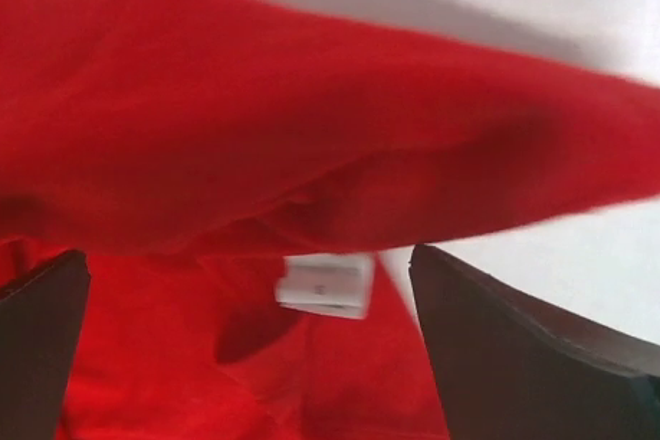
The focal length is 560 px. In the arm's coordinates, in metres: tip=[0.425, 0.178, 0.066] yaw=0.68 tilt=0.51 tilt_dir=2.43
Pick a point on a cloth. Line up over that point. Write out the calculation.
Cloth: pixel (3, 111)
Going straight down, the gripper lands at: (257, 222)
Offset right in the picture ≈ -0.069 m
Offset up in the picture ≈ 0.036 m
Picture right, in the arm's axes = (cos(yaw), sin(yaw)) = (cos(0.68), sin(0.68)) = (0.778, 0.629)
Picture up, in the arm's axes = (-sin(yaw), cos(yaw)) = (-0.629, 0.778)
Move = offset right × picture right + offset up × picture up = -0.069 × (0.778, 0.629) + 0.036 × (-0.629, 0.778) = (-0.076, -0.015) m
Target = tip + move = (0.425, 0.178) + (-0.076, -0.015) = (0.349, 0.163) m
Distance to move = √((-0.076)² + (-0.015)²) = 0.077 m
Lined up to begin with (within 0.02 m)? 0.077 ≥ 0.02, so no
